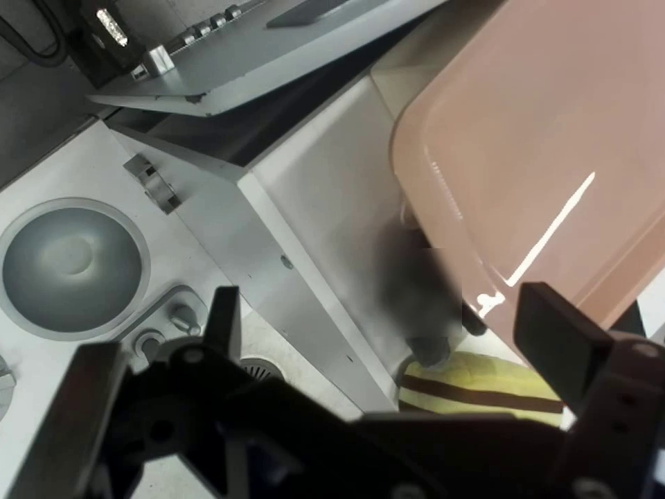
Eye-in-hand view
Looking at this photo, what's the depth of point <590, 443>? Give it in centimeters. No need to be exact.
around 8 cm

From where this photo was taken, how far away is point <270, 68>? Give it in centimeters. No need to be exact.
around 18 cm

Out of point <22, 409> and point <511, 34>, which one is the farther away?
point <22, 409>

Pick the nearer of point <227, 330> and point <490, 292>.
point <227, 330>

